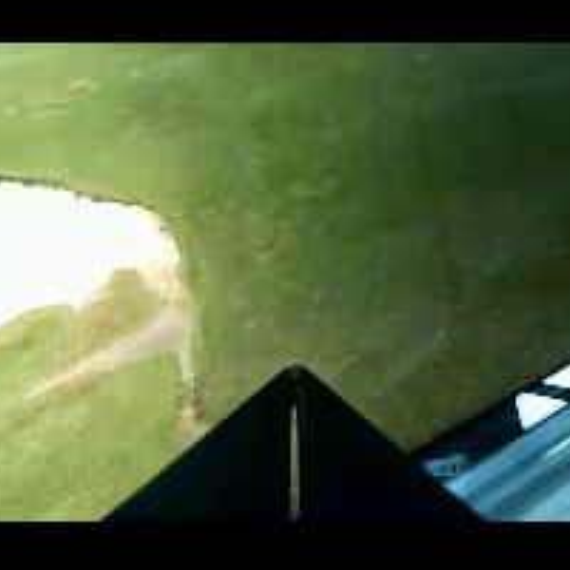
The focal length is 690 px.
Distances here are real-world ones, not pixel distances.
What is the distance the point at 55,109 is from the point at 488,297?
0.884 ft

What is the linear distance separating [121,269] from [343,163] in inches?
5.18

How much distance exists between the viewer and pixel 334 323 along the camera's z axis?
36.6 centimetres

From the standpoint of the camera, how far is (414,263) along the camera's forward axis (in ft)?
1.282

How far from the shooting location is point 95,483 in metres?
0.306

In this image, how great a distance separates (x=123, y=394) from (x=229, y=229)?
0.306 ft

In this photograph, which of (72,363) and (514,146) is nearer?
(72,363)

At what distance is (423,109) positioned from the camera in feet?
1.277

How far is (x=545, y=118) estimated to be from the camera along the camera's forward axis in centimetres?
43.8

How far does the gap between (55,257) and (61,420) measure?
0.234 feet

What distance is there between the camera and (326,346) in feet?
1.194

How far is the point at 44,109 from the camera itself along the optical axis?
0.950 feet

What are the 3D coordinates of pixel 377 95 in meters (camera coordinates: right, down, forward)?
(0.050, -0.103, 0.373)

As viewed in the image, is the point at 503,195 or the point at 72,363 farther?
the point at 503,195

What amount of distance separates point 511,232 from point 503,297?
0.135 ft

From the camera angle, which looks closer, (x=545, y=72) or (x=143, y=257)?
(x=143, y=257)

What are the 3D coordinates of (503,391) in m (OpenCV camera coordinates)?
(0.136, 0.067, 0.429)

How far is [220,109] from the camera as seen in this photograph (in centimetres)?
32.9

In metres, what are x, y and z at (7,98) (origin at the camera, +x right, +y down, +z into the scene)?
(-0.115, -0.077, 0.282)

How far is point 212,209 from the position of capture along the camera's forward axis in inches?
12.98

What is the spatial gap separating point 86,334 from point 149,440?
5.8cm
